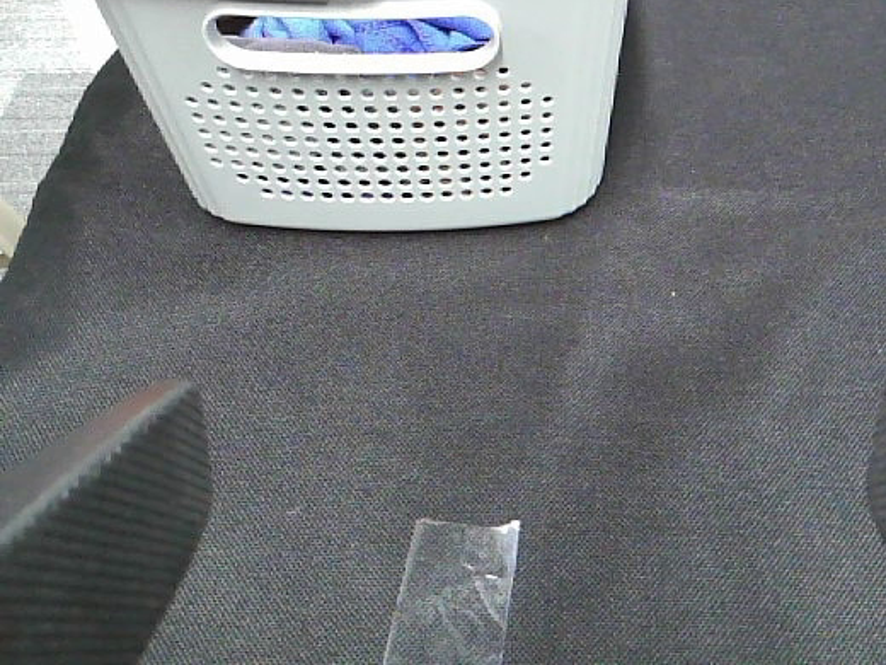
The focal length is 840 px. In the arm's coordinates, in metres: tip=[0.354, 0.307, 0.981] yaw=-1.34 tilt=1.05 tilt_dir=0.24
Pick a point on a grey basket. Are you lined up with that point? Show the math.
Grey basket: pixel (394, 118)
Going straight down, the gripper lands: below the image
Error right in the image: about -0.067 m
Error up in the image: about 0.234 m
Image right, in the arm's axes = (cos(yaw), sin(yaw)) = (cos(-1.34), sin(-1.34)) = (0.229, -0.973)
Image up, in the arm's axes = (-sin(yaw), cos(yaw)) = (0.973, 0.229)
Move = error right * image right + error up * image up = -0.067 * (0.229, -0.973) + 0.234 * (0.973, 0.229) = (0.212, 0.119) m
Target = tip + move = (0.354, 0.307) + (0.212, 0.119) = (0.566, 0.426) m
Distance to move = sqrt(0.212^2 + 0.119^2) = 0.243 m
Lined up (within 0.02 m)? 0.243 >= 0.02, so no
